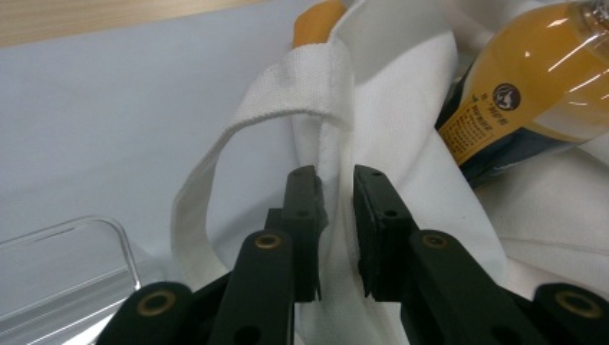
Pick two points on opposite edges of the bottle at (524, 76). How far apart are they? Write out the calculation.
Physical span ≈ 5.3 cm
Endpoints: (504, 26), (552, 146)
Span in pixels = sqrt((552 - 504)^2 + (146 - 26)^2) = 129 px
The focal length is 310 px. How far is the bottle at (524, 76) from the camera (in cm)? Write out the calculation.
Depth = focal length * physical span / span in pixels = 310 * 5.3 / 129 = 12.7 cm
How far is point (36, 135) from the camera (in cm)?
19.1
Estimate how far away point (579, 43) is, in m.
0.108
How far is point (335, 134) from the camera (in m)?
0.099
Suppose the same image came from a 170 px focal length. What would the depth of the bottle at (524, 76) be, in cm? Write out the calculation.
Depth = focal length * physical span / span in pixels = 170 * 5.3 / 129 = 7.0 cm
